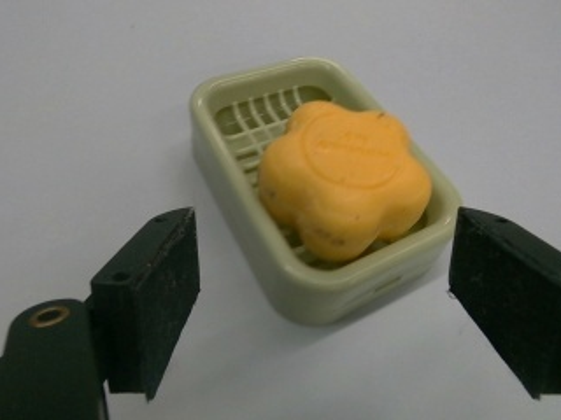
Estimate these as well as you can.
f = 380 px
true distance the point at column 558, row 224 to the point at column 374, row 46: 167 mm
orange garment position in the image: No orange garment visible
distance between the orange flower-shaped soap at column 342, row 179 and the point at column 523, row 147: 152 mm
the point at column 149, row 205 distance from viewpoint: 179 mm
